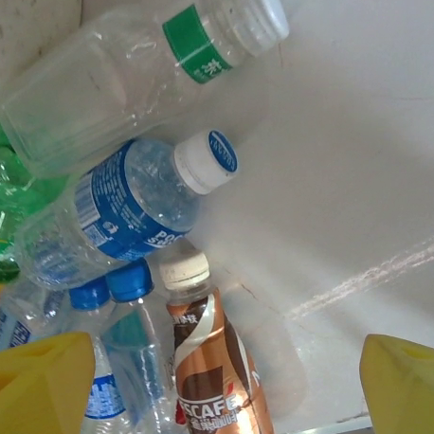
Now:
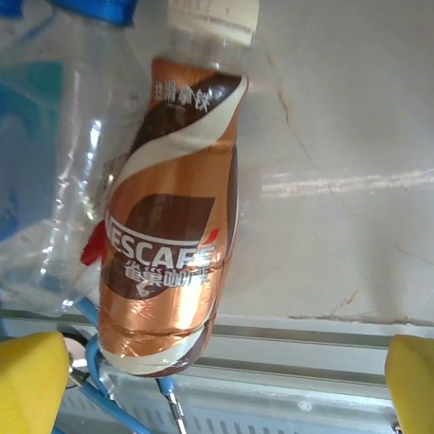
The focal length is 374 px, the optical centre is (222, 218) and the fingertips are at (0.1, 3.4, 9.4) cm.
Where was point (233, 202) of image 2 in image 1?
[238, 361]
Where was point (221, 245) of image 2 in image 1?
[240, 391]
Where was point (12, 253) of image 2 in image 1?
[142, 429]
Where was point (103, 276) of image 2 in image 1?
[189, 430]
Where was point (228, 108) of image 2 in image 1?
[208, 315]
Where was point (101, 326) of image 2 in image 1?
out of view
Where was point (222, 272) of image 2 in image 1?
[252, 407]
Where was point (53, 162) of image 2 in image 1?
[138, 374]
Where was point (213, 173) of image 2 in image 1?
[215, 352]
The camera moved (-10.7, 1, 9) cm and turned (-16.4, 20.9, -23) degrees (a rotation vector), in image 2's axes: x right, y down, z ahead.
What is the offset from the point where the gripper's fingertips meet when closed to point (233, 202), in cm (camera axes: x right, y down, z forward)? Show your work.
Same point in image 1: (238, 361)
Lens distortion: small
Without the rotation = (238, 361) rotated by (16.4, -20.9, 23) degrees = (66, 222)
Shift in x = 66 - 233 = -167 px
Pixels from centre = 66 - 222 = -156 px
Depth = (focal length × move right - pixels from centre × move ahead) / shift = (374 × (-10.7) - (-156) × 9) / (-167) = (-4001.8 - (-1404)) / (-167) = -2597.8 / (-167) = 15.6 cm
Right of the camera = (x - centre x) × depth / focal length = (233 - 222) × 15.6 / 374 = 0.5 cm
Down from the camera = (y - centre y) × depth / focal length = (202 - 218) × 15.6 / 374 = -0.7 cm
Offset = (right, down, depth) - fingertips = (0.5, -0.7, 15.6) - (0.1, 3.4, 9.4) = (0.4, -4.1, 6.2) cm
Between the fingers? no
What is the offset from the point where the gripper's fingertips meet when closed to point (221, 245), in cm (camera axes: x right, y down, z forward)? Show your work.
Same point in image 1: (240, 391)
Lens distortion: small
Without the rotation = (240, 391) rotated by (16.4, -20.9, 23) degrees = (57, 249)
Shift in x = 57 - 221 = -164 px
Pixels from centre = 57 - 222 = -165 px
Depth = (focal length × move right - pixels from centre × move ahead) / shift = (374 × (-10.7) - (-165) × 9) / (-164) = (-4001.8 - (-1485)) / (-164) = -2516.8 / (-164) = 15.3 cm
Right of the camera = (x - centre x) × depth / focal length = (221 - 222) × 15.3 / 374 = 0.0 cm
Down from the camera = (y - centre y) × depth / focal length = (245 - 218) × 15.3 / 374 = 1.1 cm
Offset = (right, down, depth) - fingertips = (0.0, 1.1, 15.3) - (0.1, 3.4, 9.4) = (-0.1, -2.3, 5.9) cm
Between the fingers? no
